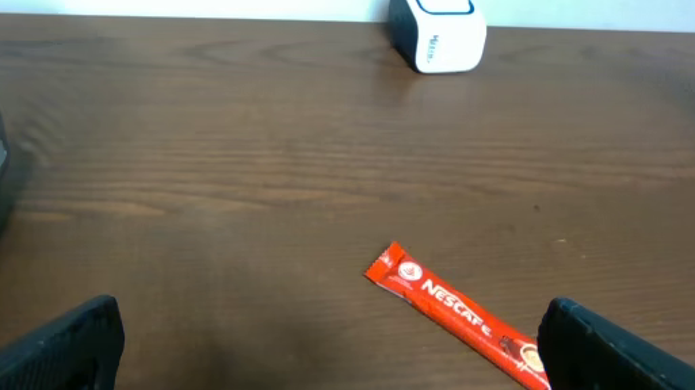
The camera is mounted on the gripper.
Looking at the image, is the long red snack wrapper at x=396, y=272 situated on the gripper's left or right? Right.
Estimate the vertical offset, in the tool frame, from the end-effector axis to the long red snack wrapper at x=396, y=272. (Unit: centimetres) 11.4cm down.
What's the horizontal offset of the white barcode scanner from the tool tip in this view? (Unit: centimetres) 12.0cm right.
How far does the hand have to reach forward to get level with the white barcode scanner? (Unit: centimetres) About 42.8cm.
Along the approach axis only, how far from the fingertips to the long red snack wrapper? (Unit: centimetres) About 15.3cm.
